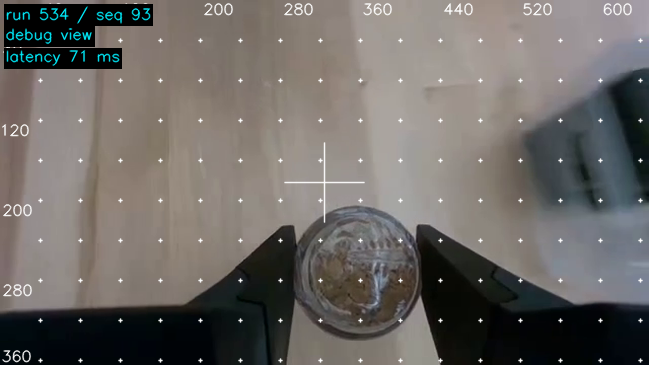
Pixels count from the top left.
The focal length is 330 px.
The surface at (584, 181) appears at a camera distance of 183 millimeters.
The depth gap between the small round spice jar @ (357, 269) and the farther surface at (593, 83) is 173 millimeters.
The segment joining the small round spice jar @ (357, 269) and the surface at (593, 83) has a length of 287 millimeters.
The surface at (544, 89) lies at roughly 256 millimeters from the camera.
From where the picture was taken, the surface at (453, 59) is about 257 millimeters away.
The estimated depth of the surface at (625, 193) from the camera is 161 millimeters.
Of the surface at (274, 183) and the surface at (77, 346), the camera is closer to the surface at (77, 346).
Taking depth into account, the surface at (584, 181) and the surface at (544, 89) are 107 millimeters apart.
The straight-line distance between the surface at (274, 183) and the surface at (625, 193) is 195 millimeters.
